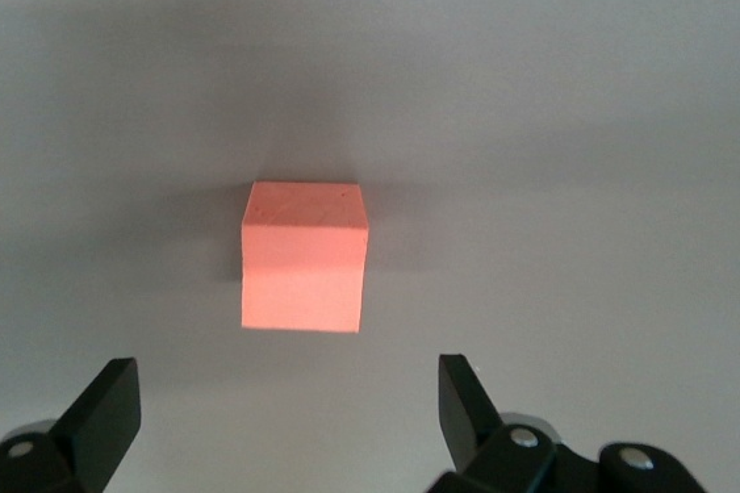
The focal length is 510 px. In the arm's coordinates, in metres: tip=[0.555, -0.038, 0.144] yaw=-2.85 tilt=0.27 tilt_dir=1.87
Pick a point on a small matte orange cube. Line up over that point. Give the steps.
Small matte orange cube: at (302, 254)
Where the gripper would land: (298, 226)
Offset right in the image ≈ 0.003 m
Offset up in the image ≈ -0.012 m
Image right, in the arm's axes = (cos(yaw), sin(yaw)) = (cos(-2.85), sin(-2.85)) = (-0.958, -0.287)
Image up, in the arm's axes = (-sin(yaw), cos(yaw)) = (0.287, -0.958)
Move = offset right × image right + offset up × image up = 0.003 × (-0.958, -0.287) + (-0.012) × (0.287, -0.958) = (-0.006, 0.011) m
Goal = tip + move = (0.555, -0.038) + (-0.006, 0.011) = (0.549, -0.027) m
Distance to move = √((-0.006)² + 0.011²) = 0.013 m
Lined up already (within 0.02 m)? 0.013 < 0.02, so yes
